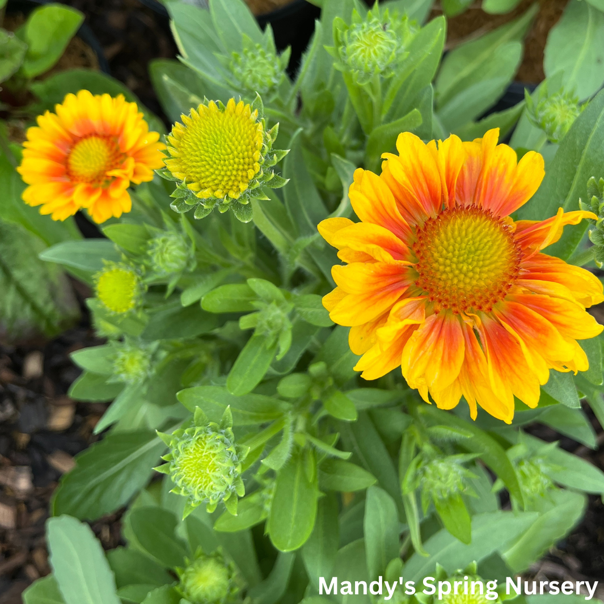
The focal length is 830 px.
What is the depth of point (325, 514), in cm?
28.5
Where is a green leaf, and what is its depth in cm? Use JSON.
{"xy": [477, 550], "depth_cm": 28.0}
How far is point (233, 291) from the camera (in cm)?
27.0
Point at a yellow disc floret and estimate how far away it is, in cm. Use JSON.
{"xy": [222, 158], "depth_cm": 21.9}
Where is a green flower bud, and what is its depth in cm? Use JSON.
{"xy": [206, 463], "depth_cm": 22.8}
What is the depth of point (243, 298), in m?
0.273
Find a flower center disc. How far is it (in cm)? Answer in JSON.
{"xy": [466, 260], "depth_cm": 22.8}
